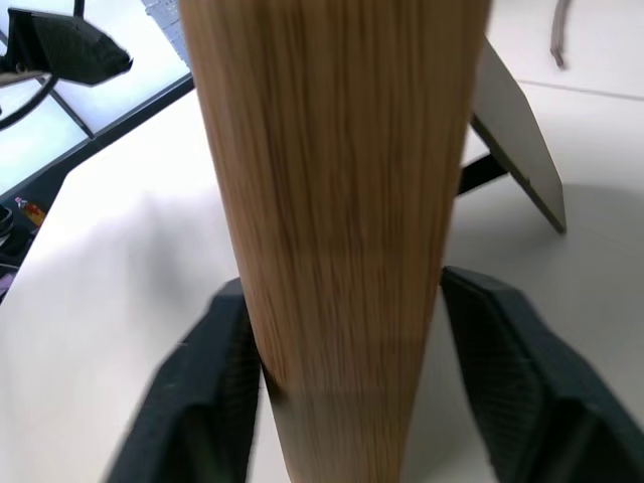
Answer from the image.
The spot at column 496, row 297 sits 3.0 in from the camera.
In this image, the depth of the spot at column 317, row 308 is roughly 2.5 in.
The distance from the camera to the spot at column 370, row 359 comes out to 2.8 in.
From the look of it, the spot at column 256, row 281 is 2.6 in from the camera.
